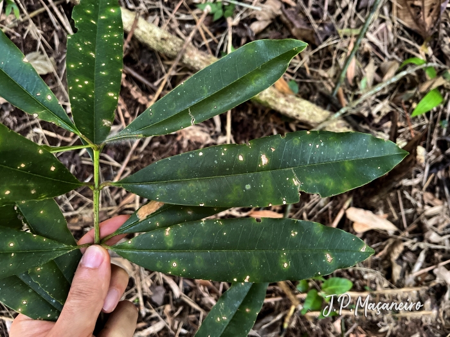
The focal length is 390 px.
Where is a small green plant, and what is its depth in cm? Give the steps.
Location: (429, 95)
Edge pixels: (418, 58), (429, 110)
Apparent size = √((429 - 418)² + (110 - 58)²) = 53 px
Real size ≈ 5.4 cm
Depth = focal length · real size / apparent size = 390 · 5.4 / 53 = 39.7 cm
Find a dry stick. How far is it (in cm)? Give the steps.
Location: (206, 60)
Edge pixels: (123, 21), (349, 129)
Apparent size = √((349 - 123)² + (129 - 21)²) = 250 px
Real size ≈ 23.8 cm
Depth = focal length · real size / apparent size = 390 · 23.8 / 250 = 37.1 cm
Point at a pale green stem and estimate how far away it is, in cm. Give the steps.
Location: (96, 196)
Edge pixels: (96, 149), (96, 243)
Apparent size = 243 - 149 = 94 px
Real size ≈ 6.3 cm
Depth = focal length · real size / apparent size = 390 · 6.3 / 94 = 26.1 cm
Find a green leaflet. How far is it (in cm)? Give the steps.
Location: (266, 169)
Edge pixels: (114, 185), (405, 154)
Apparent size = √((405 - 114)² + (185 - 154)²) = 293 px
Real size ≈ 17.9 cm
Depth = focal length · real size / apparent size = 390 · 17.9 / 293 = 23.8 cm
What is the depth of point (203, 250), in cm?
23.9
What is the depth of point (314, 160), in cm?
23.7
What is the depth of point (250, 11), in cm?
39.7
